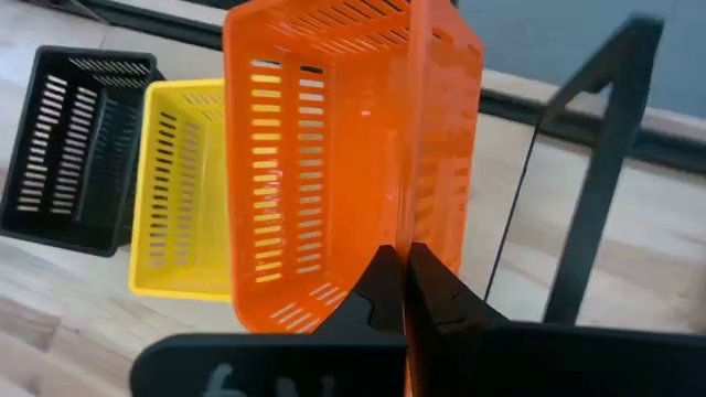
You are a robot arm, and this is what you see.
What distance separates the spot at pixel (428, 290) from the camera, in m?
Approx. 0.074 meters
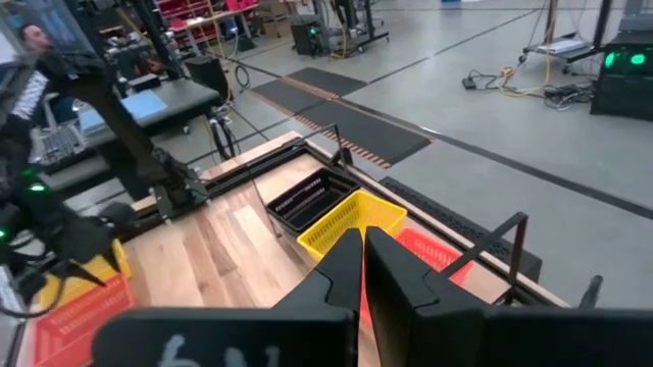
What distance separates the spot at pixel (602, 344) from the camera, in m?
Approx. 0.035 meters
